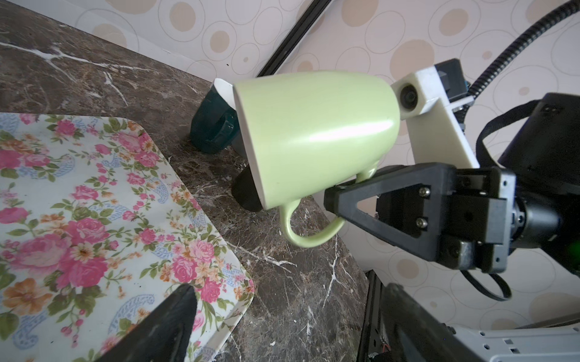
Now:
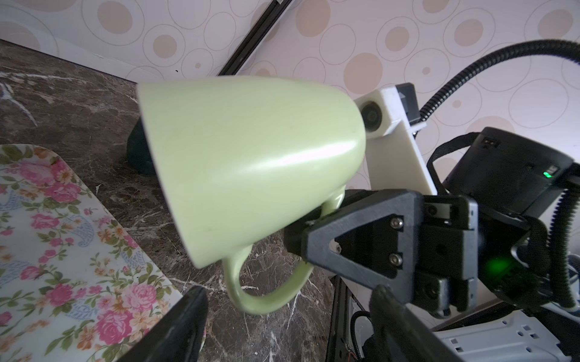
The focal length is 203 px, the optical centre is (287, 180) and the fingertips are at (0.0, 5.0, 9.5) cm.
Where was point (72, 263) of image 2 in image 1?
[154, 214]
